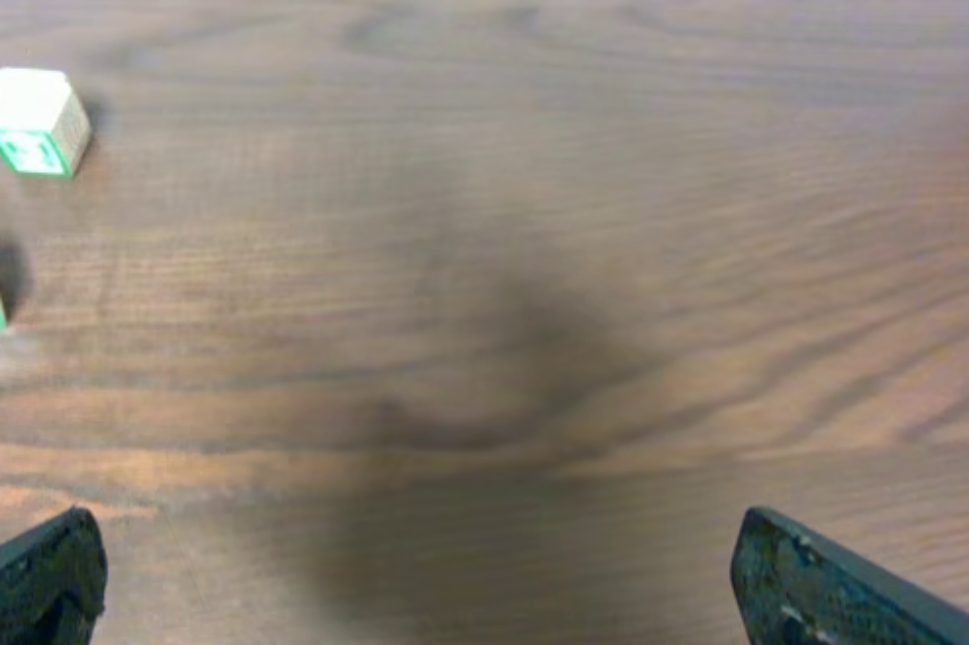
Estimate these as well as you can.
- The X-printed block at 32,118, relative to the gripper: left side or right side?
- left
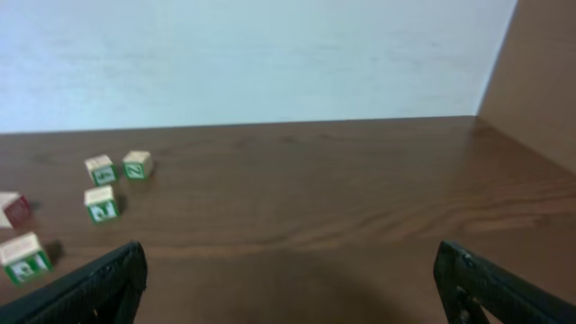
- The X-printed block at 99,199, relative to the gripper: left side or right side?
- left
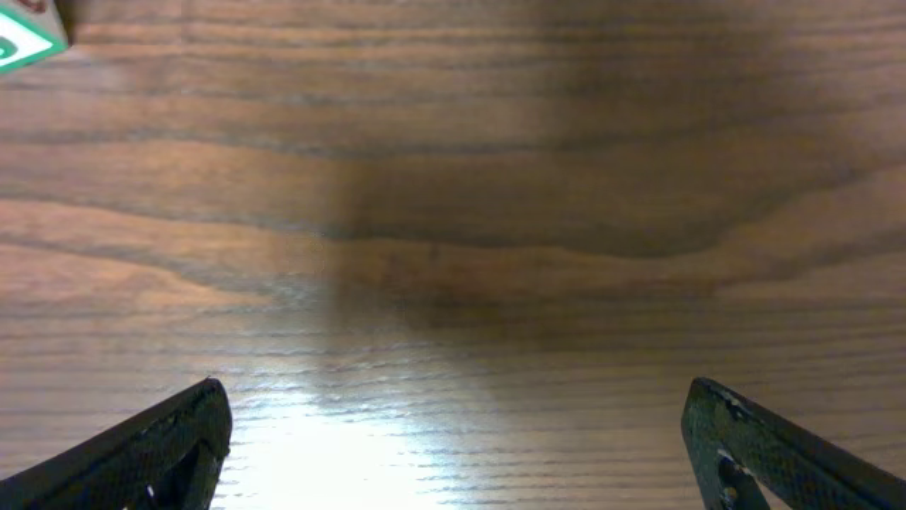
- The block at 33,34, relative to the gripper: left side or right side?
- left
